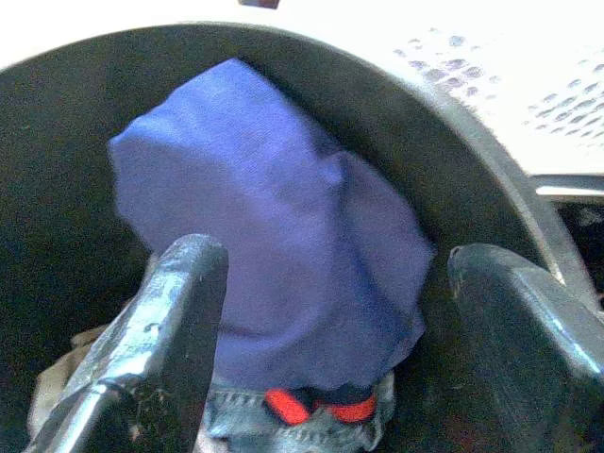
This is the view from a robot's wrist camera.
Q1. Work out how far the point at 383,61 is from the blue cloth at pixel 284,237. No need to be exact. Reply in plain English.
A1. Just about 72 millimeters.

